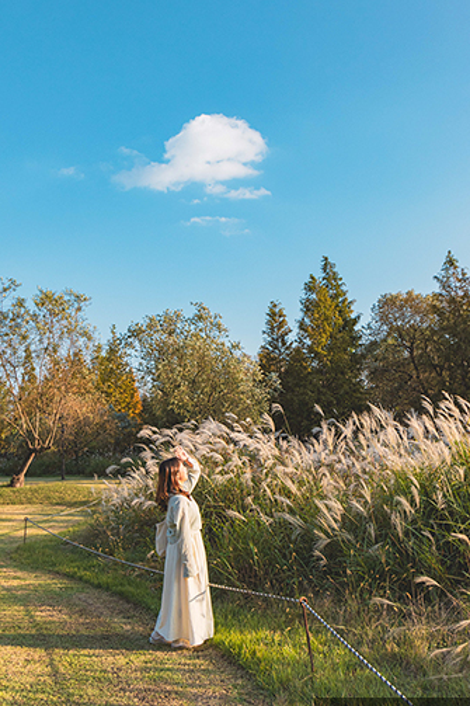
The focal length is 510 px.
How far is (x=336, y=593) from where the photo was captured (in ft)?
17.3

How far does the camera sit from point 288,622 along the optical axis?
497 centimetres

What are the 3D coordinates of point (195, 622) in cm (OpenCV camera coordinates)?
(-37, 250, 483)

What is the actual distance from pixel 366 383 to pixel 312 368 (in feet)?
14.0

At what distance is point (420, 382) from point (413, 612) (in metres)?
28.5

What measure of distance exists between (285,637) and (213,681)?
2.49 ft

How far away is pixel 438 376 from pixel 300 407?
9900 mm

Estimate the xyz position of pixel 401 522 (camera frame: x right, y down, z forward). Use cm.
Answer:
(155, 158, 485)

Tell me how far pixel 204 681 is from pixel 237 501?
9.27 ft

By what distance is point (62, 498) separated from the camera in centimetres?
1726

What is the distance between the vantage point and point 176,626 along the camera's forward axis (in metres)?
4.89

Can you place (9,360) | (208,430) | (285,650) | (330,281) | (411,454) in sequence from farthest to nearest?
1. (330,281)
2. (9,360)
3. (208,430)
4. (411,454)
5. (285,650)

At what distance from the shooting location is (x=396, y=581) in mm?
5026

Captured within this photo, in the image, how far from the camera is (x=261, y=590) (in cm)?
573

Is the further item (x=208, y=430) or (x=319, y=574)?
(x=208, y=430)

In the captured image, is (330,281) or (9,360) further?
(330,281)

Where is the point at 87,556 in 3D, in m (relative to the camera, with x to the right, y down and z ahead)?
(-2.56, 3.53, 8.95)

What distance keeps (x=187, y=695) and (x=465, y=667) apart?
202 centimetres

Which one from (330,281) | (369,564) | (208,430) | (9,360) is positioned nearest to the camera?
(369,564)

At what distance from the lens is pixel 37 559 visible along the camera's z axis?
8.98m

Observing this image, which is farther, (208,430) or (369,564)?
(208,430)

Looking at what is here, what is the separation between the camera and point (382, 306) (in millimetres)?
35080

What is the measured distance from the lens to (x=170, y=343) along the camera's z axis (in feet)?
86.3
